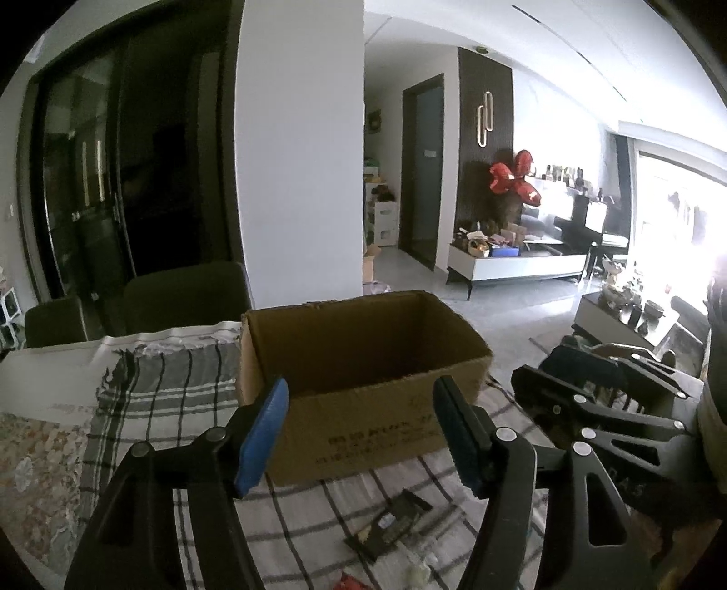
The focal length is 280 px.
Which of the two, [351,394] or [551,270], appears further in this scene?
[551,270]

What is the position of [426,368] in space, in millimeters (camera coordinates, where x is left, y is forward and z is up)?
(-95, 385, -86)

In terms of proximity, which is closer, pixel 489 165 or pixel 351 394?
pixel 351 394

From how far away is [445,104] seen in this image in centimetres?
198.3

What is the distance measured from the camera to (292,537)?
20.6 cm

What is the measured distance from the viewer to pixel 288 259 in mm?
1320

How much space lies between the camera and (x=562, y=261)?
96.37 inches

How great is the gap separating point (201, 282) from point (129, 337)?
0.771 ft

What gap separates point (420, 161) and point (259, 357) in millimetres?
3132

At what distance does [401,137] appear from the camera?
2912 millimetres

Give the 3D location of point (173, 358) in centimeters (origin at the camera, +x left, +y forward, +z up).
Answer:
(36.3, 44.9, -9.7)

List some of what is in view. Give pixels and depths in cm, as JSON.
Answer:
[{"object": "open cardboard box", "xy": [363, 422], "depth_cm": 22.6}, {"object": "checked cloth", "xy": [150, 399], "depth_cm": 35.0}]

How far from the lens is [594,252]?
2.542m

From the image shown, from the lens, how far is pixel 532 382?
127 mm

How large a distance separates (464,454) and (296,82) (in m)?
1.394

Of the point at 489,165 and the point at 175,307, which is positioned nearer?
the point at 175,307

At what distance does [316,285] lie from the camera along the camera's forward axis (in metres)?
1.436

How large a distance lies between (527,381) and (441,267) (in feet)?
8.813
